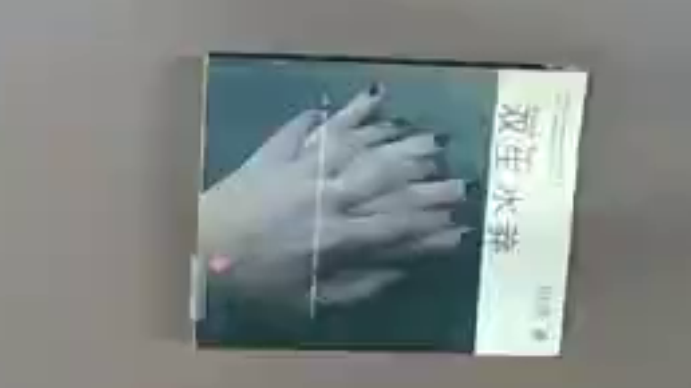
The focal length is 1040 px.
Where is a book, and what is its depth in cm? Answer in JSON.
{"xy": [392, 204], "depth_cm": 57.7}
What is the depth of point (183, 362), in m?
0.62
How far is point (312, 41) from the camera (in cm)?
58.7
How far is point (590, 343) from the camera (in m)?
0.61
